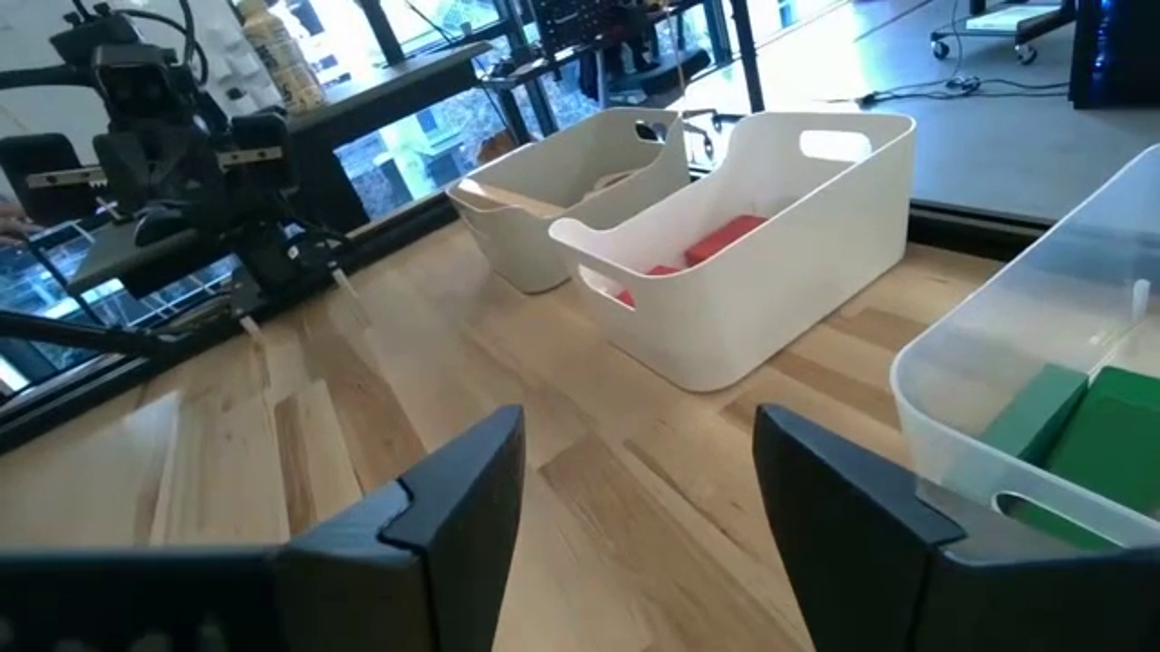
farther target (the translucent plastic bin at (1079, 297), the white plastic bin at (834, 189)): the white plastic bin
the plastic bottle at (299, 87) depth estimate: 102.4 cm
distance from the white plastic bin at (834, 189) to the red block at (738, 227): 14.4 cm
